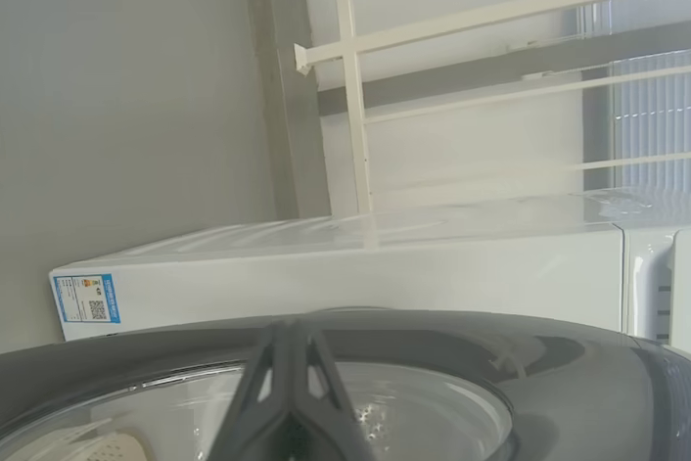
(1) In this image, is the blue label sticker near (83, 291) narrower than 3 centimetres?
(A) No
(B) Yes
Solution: A
